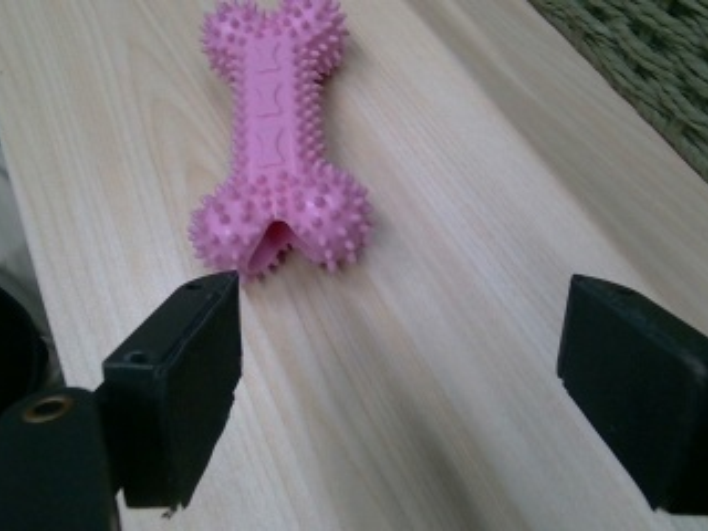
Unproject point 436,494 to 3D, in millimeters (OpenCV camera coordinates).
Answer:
(24, 65, 137)

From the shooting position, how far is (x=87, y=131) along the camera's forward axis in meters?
0.205

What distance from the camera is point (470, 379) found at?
0.148m

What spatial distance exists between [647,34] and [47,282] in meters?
0.230

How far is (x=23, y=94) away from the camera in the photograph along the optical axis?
0.716ft

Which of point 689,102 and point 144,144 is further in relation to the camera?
point 144,144

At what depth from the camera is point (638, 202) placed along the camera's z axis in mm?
166

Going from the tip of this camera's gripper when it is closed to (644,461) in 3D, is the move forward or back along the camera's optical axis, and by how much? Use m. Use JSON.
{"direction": "back", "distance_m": 0.039}

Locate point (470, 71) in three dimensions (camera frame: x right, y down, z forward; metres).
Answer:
(0.048, -0.079, 0.197)

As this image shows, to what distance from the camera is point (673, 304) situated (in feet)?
0.496

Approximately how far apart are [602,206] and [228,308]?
0.451 ft

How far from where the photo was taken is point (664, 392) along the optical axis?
6.9 cm

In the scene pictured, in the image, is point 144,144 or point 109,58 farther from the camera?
point 109,58

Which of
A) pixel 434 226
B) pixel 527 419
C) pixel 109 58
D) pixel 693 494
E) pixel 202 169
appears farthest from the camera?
pixel 109 58

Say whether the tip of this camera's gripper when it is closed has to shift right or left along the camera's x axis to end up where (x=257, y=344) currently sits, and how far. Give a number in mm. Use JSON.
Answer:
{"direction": "left", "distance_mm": 41}

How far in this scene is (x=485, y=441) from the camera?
0.141 m

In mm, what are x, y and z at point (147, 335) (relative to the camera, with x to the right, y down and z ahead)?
(-32, 11, 73)

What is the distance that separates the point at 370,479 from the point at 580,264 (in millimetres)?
96

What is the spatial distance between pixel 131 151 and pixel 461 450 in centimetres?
17.0

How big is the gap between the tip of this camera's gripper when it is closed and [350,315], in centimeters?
5.0

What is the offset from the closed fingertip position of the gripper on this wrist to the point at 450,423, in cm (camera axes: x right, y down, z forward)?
(2.0, 4.1, 3.1)

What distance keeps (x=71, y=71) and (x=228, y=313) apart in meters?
0.196

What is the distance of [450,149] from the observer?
18.2 cm

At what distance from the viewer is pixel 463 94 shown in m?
0.192

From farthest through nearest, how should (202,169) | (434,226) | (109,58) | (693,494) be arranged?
(109,58)
(202,169)
(434,226)
(693,494)

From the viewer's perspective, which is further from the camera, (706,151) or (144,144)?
(144,144)

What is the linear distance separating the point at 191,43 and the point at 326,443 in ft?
0.607
